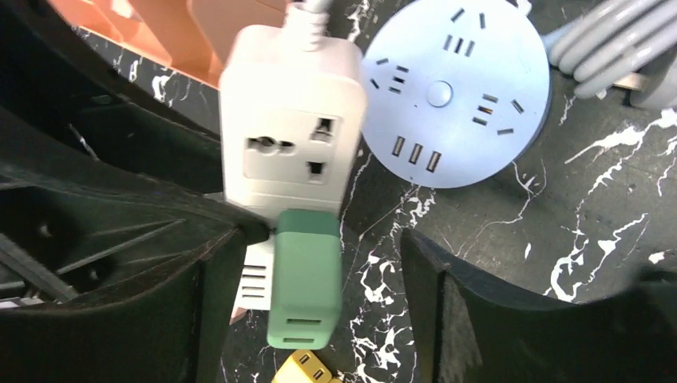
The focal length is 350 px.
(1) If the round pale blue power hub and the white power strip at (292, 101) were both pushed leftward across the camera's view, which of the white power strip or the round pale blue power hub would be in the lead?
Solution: The white power strip
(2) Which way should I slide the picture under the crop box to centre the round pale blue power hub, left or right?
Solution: Left
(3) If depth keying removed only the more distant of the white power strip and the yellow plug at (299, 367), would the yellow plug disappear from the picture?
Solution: Yes
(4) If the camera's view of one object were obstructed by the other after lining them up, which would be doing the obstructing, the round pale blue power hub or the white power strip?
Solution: The white power strip
